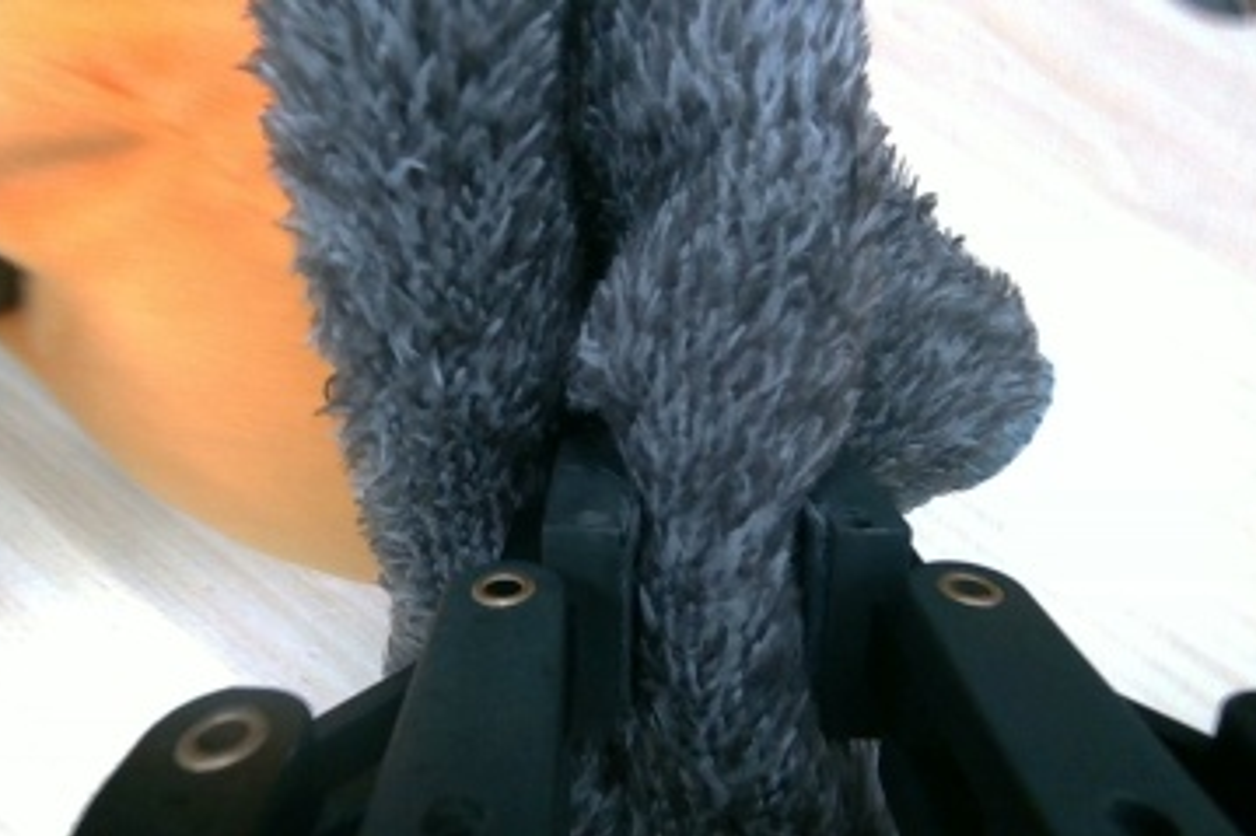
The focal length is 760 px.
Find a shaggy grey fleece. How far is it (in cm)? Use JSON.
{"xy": [621, 236], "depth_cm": 8.0}
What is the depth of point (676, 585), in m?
0.075
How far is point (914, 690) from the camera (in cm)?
6.8
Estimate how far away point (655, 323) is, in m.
0.074
